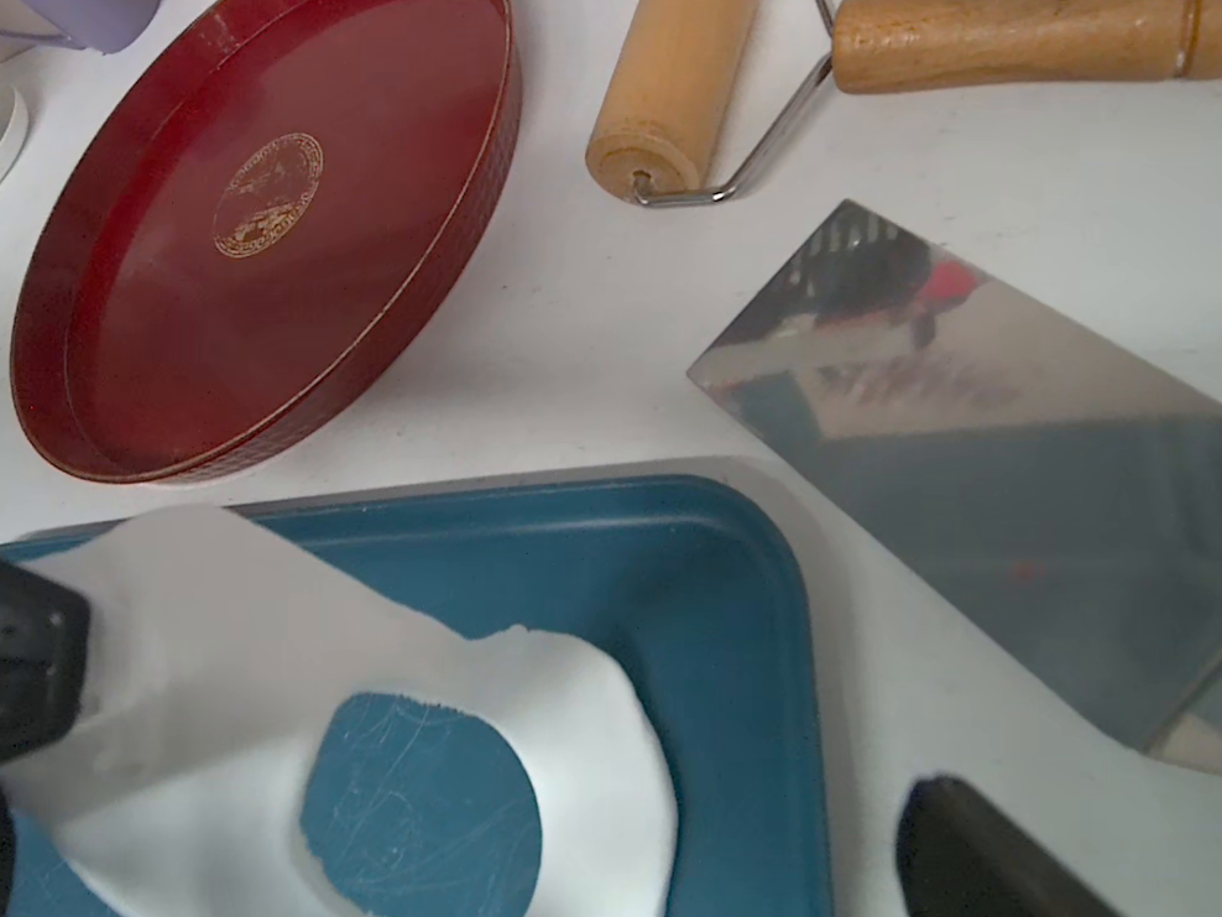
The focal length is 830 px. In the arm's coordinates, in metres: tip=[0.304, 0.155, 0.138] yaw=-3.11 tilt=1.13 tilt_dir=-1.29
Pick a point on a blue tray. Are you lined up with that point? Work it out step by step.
Blue tray: at (654, 566)
Going straight down, the gripper lands at: (755, 889)
Gap right in the image ≈ -0.016 m
Gap up in the image ≈ 0.073 m
Image right, in the arm's axes = (cos(yaw), sin(yaw)) = (cos(-3.11), sin(-3.11)) = (-1.000, -0.032)
Image up, in the arm's axes = (-sin(yaw), cos(yaw)) = (0.032, -1.000)
Move = gap right · image right + gap up · image up = -0.016 · (-1.000, -0.032) + 0.073 · (0.032, -1.000) = (0.018, -0.072) m
Target = tip + move = (0.304, 0.155) + (0.018, -0.072) = (0.322, 0.083) m
Length of the move = √(0.018² + (-0.072)²) = 0.074 m
Lined up (within 0.02 m)? 0.074 ≥ 0.02, so no
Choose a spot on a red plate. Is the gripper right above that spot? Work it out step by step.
Red plate: at (276, 206)
Going straight down, the gripper lands at: (755, 889)
Gap right in the image ≈ -0.187 m
Gap up in the image ≈ 0.272 m
Image right, in the arm's axes = (cos(yaw), sin(yaw)) = (cos(-3.11), sin(-3.11)) = (-1.000, -0.032)
Image up, in the arm's axes = (-sin(yaw), cos(yaw)) = (0.032, -1.000)
Move = gap right · image right + gap up · image up = -0.187 · (-1.000, -0.032) + 0.272 · (0.032, -1.000) = (0.196, -0.266) m
Target = tip + move = (0.304, 0.155) + (0.196, -0.266) = (0.500, -0.111) m
Length of the move = √(0.196² + (-0.266)²) = 0.330 m
Lined up (within 0.02 m)? 0.330 ≥ 0.02, so no
